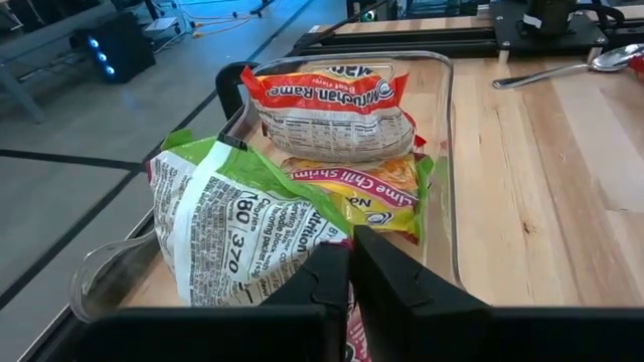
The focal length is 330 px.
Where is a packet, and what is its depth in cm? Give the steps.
Location: (332, 115)
Endpoints: (259, 115), (405, 113)
Apparent size = √((405 − 259)² + (115 − 113)²) = 146 px
Physical size ≈ 10.8 cm
Depth = focal length × physical size ÷ apparent size = 330 × 10.8 ÷ 146 = 24.4 cm
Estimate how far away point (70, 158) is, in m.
2.145
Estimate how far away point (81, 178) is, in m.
1.941
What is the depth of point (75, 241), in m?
1.543
